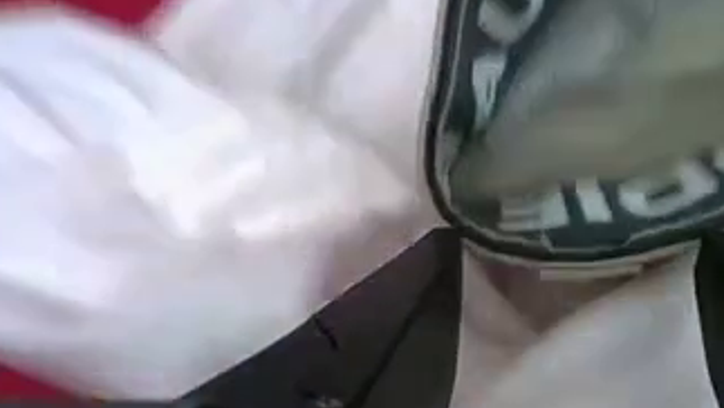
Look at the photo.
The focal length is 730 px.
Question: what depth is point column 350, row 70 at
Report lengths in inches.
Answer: Around 6.7 inches.

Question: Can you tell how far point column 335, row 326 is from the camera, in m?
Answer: Around 0.076 metres.

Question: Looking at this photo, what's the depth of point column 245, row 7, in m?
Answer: Around 0.181 metres.

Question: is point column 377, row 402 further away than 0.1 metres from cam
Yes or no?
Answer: No.

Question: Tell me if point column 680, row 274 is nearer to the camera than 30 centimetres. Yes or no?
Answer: Yes.

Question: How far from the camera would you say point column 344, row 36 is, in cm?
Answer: Around 17.3 centimetres.

